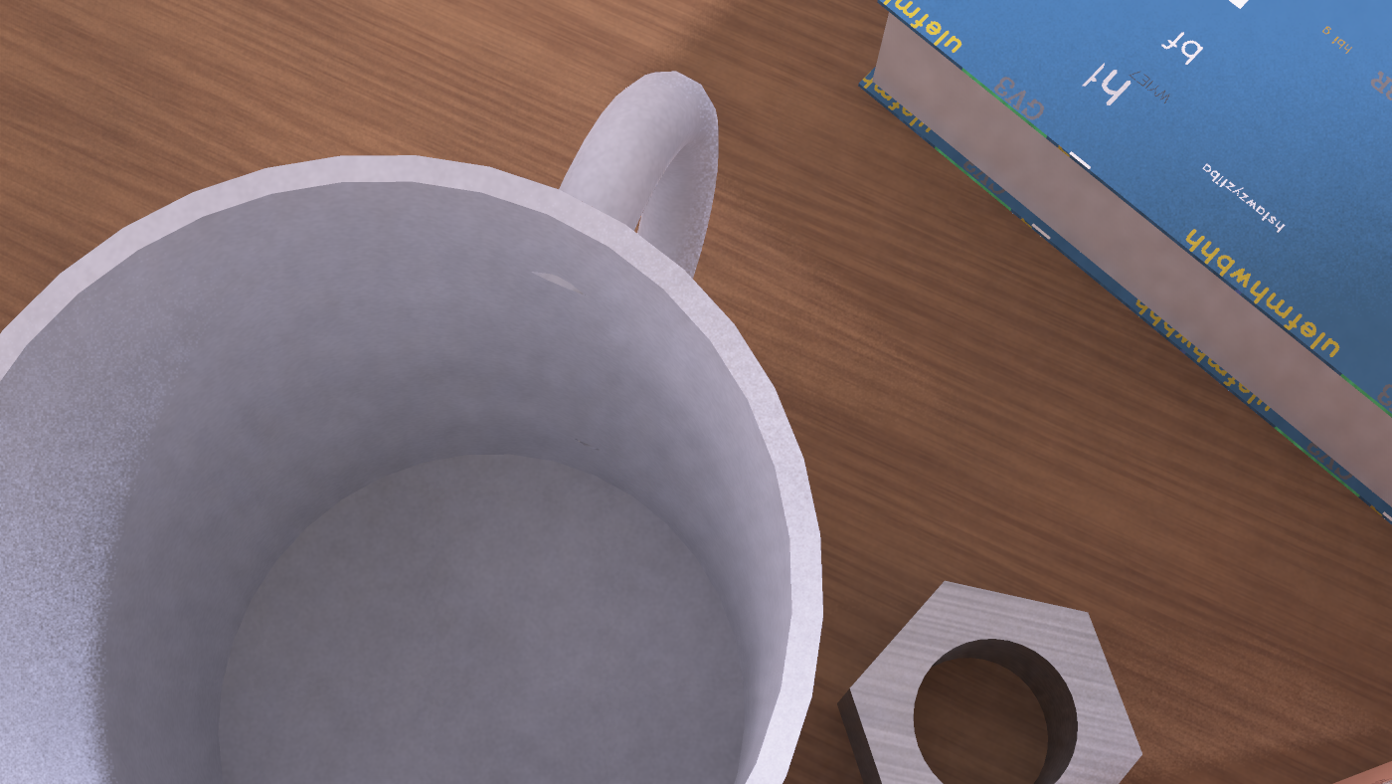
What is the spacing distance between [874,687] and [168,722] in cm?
10.3

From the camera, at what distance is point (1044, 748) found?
263 millimetres

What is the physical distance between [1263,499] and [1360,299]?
0.04 m

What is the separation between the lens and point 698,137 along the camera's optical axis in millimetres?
206

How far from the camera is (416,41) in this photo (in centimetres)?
30.0

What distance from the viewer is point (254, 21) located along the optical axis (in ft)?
0.98

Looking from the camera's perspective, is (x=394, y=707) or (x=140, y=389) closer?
(x=140, y=389)

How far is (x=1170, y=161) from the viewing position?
10.29 inches

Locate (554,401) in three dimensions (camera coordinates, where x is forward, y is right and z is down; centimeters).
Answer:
(23.6, -2.0, 0.1)

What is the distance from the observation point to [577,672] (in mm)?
262

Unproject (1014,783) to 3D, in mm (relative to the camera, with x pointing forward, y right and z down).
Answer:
(262, 51, 63)

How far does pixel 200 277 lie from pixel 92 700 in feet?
0.19

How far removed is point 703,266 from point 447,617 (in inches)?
2.96

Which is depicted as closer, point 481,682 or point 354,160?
point 354,160

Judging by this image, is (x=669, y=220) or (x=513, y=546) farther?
(x=513, y=546)

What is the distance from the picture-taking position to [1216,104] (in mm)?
265

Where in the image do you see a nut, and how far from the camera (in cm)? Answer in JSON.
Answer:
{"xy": [1014, 644], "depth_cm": 24.9}

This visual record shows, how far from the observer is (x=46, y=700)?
0.609ft
